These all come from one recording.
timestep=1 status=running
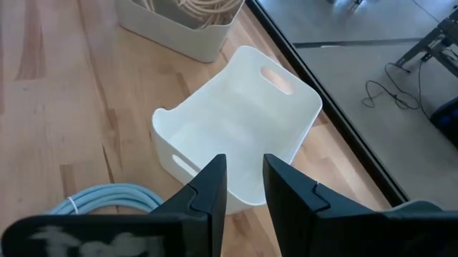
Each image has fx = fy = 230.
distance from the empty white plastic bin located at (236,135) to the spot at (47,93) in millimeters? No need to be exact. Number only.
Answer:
245
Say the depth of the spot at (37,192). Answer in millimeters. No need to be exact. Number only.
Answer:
226
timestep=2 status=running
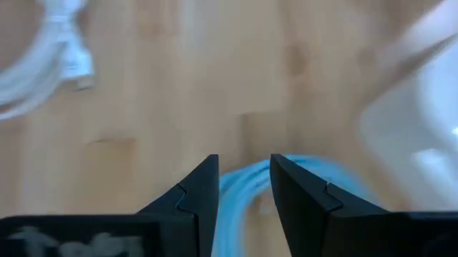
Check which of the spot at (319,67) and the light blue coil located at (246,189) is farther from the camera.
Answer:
spot at (319,67)
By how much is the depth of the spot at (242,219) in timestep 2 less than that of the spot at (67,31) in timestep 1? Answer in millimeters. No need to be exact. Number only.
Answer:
165
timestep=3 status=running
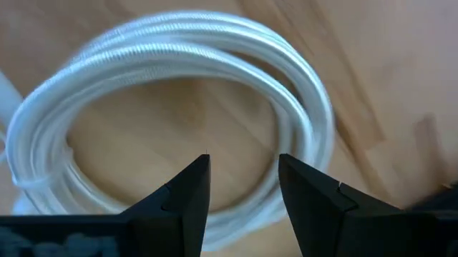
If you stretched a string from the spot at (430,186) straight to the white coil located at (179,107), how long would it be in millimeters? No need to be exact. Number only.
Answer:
203
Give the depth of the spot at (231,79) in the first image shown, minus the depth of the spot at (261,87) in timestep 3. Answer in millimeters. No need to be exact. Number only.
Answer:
251
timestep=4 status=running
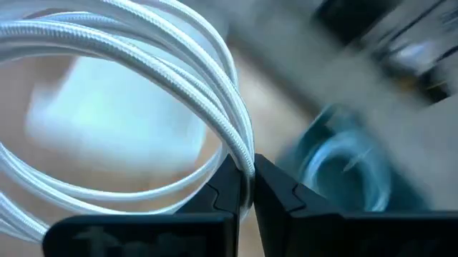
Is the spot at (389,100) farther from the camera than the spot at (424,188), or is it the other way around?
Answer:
spot at (389,100)
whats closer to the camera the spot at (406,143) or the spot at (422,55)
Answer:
spot at (406,143)
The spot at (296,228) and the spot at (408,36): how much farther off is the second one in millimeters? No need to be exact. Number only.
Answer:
2747
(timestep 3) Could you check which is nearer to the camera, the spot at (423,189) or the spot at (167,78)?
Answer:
spot at (167,78)
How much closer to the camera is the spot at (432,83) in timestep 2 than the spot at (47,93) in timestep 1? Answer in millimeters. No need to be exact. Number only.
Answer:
75
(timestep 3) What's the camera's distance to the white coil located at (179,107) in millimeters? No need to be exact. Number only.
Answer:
112
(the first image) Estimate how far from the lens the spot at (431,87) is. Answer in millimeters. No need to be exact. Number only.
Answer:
2401
